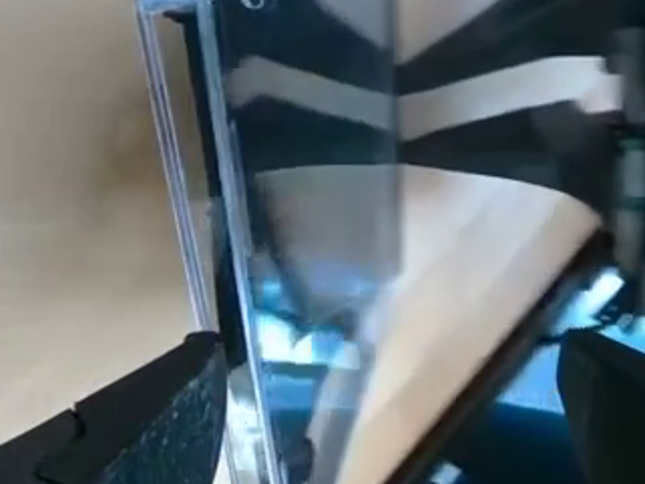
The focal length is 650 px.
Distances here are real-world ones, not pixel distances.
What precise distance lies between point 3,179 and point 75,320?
0.152 feet

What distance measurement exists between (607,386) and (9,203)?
5.57 inches

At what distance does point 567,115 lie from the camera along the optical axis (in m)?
0.221

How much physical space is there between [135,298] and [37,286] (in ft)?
0.100

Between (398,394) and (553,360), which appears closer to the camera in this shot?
(398,394)

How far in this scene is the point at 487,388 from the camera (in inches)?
13.89

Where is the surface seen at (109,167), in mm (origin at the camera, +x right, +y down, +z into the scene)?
(-58, -20, 176)

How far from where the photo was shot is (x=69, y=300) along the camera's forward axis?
0.181 metres

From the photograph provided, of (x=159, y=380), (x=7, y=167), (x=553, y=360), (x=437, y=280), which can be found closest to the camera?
(x=159, y=380)

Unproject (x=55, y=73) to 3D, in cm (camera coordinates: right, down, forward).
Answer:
(-6.6, -4.1, 15.9)

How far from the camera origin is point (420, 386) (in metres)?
0.320

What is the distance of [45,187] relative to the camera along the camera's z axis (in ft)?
0.546

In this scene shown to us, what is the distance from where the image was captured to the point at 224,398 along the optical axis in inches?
4.01

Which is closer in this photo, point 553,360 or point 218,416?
point 218,416

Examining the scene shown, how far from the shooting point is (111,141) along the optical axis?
6.86 inches

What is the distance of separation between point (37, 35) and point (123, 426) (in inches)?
4.64

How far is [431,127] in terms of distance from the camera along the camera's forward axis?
0.770ft

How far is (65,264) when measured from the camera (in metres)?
0.177

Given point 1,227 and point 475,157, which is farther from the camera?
point 475,157

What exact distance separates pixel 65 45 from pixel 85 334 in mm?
81

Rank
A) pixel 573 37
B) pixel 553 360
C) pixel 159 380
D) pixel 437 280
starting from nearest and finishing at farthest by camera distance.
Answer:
pixel 159 380, pixel 573 37, pixel 437 280, pixel 553 360

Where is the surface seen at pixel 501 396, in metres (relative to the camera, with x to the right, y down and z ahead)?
(0.100, 0.086, 0.363)

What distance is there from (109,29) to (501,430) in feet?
1.002
